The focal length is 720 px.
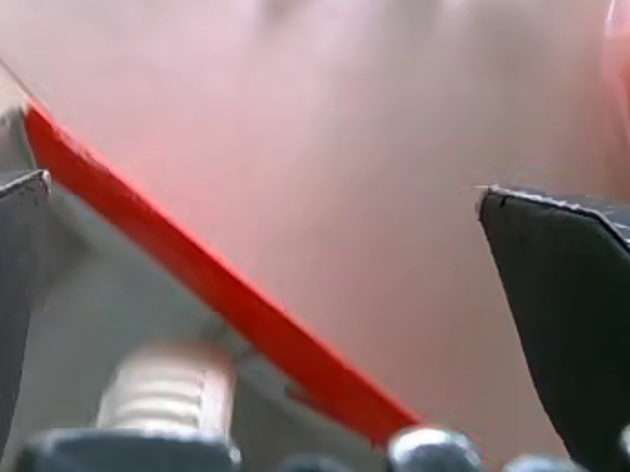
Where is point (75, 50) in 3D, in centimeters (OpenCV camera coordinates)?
(-8.5, -6.6, 24.2)

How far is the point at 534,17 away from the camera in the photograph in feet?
0.993

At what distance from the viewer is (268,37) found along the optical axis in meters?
0.267

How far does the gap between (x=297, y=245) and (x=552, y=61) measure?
0.136 metres

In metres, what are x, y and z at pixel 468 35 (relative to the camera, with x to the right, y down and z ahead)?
(0.061, -0.081, 0.293)

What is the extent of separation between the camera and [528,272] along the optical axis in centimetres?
9.5

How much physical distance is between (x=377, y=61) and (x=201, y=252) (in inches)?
6.05

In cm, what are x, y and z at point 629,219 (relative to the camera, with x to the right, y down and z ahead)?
(3.2, -0.2, 8.0)

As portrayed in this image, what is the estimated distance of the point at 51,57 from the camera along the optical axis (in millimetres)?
239

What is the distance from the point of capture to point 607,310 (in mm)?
78

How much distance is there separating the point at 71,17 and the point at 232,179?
0.084 m

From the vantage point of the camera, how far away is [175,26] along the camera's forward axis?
0.257 meters

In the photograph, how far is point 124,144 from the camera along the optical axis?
239mm

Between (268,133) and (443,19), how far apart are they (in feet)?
0.304

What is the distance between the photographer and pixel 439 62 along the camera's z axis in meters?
0.286

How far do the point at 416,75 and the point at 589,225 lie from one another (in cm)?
21.0

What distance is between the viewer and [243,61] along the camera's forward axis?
0.261 metres
